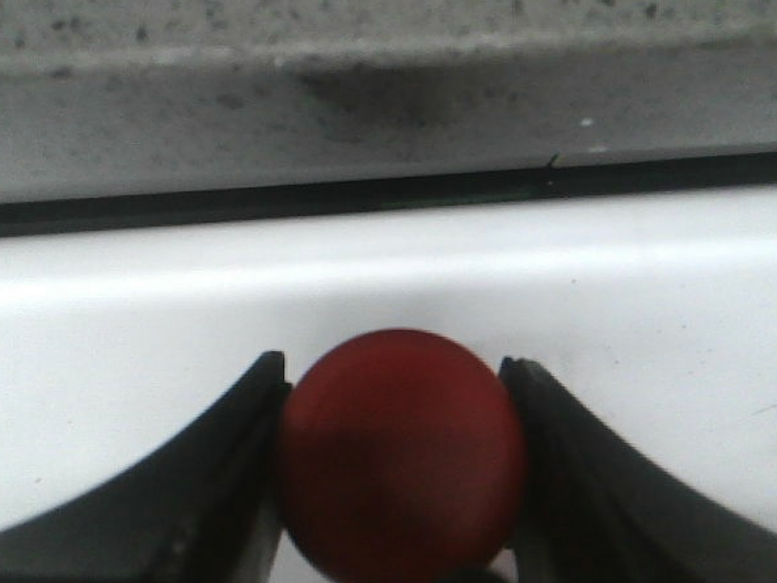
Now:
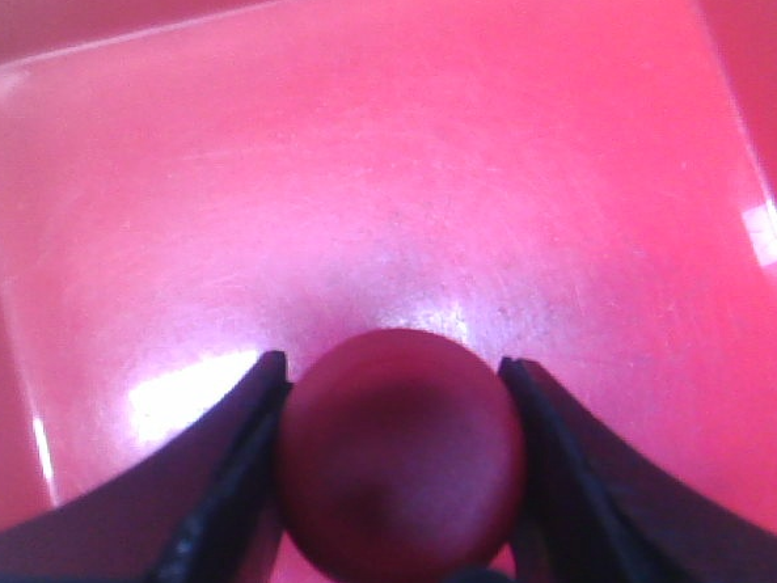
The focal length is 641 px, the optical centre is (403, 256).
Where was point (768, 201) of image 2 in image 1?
out of view
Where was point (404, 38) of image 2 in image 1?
out of view
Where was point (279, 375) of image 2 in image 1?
on the gripper
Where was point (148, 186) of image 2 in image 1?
out of view
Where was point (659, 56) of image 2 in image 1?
out of view
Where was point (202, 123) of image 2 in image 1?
out of view
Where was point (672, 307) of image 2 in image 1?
out of view
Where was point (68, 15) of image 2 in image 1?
out of view
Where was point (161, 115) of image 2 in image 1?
out of view
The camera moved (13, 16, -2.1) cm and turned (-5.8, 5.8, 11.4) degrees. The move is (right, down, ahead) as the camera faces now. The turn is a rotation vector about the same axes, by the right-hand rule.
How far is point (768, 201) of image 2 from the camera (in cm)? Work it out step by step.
Match in image 1: out of view, so can't triangulate
Estimated depth ≈ 19.2 cm
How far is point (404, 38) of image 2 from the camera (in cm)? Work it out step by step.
Match in image 1: out of view, so can't triangulate
Estimated depth ≈ 19.1 cm
